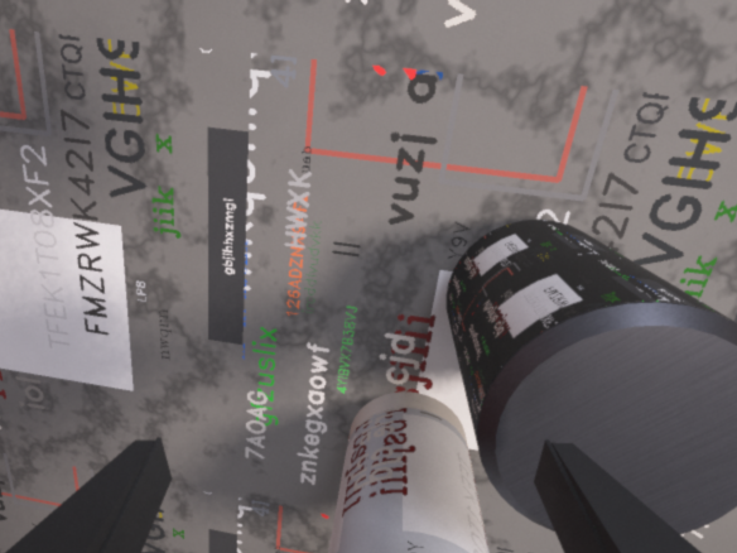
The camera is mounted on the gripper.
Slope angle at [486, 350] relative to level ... 90°
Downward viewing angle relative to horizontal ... 72°
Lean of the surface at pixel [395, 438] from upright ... 0°
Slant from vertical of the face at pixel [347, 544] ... 0°
